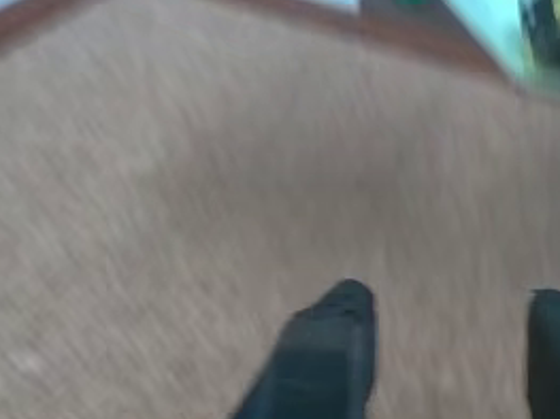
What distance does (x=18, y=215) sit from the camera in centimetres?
19.0

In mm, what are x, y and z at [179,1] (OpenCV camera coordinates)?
(-33, -70, 292)

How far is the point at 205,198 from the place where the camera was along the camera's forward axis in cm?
20.1

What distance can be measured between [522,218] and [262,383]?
0.144 meters

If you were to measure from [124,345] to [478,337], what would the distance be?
7.0cm

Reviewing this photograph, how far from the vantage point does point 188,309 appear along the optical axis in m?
0.170

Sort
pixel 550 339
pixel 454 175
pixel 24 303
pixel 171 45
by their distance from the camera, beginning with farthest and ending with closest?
pixel 171 45 > pixel 454 175 > pixel 24 303 > pixel 550 339

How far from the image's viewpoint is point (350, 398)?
0.246ft

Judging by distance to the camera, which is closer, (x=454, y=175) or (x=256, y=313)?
(x=256, y=313)

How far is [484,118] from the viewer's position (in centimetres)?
24.4

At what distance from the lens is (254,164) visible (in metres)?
0.214

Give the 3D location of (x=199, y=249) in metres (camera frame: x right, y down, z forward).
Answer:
(-0.017, 0.009, 0.185)

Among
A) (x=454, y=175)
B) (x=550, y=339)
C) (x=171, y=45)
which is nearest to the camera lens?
(x=550, y=339)

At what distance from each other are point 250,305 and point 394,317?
30 millimetres

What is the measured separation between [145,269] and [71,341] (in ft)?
0.081

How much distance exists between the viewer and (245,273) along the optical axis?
0.180 meters

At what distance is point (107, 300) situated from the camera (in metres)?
0.171

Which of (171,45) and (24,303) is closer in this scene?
(24,303)

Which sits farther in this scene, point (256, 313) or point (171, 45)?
point (171, 45)

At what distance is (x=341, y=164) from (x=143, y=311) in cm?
7.2

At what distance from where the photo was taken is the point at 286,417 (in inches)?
2.76

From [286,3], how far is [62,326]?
16.4 centimetres

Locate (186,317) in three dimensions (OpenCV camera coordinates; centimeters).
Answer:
(-1.8, 2.2, 16.8)
